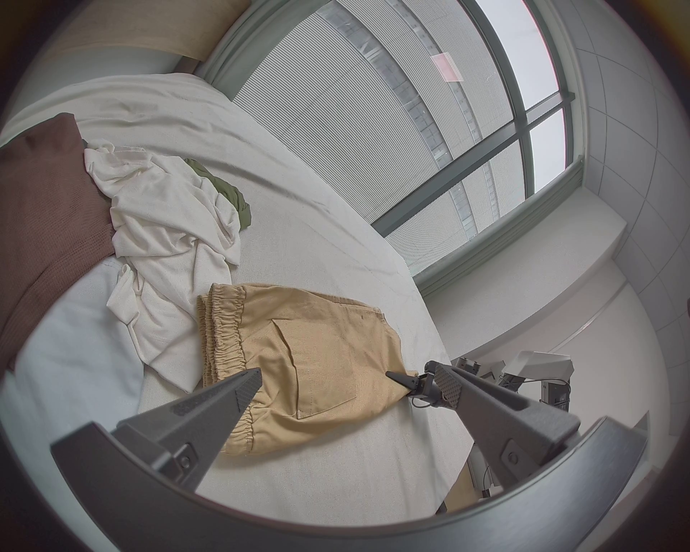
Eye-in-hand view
In this image, the depth of the spot at pixel (x=396, y=246) is roughly 159.8cm.
The 3D distance between the spot at pixel (x=324, y=171) and the spot at pixel (x=371, y=377) comes to 119.3cm.
Of the two, the spot at pixel (x=261, y=116) and the spot at pixel (x=371, y=377), the one nearest the camera is the spot at pixel (x=371, y=377).
The distance from the camera to the spot at pixel (x=285, y=141) is 91.9cm.
The spot at pixel (x=280, y=308) and the spot at pixel (x=224, y=222) are 14.2cm apart.
The spot at pixel (x=285, y=141) lies at a distance from the spot at pixel (x=261, y=116) of about 20.6cm.
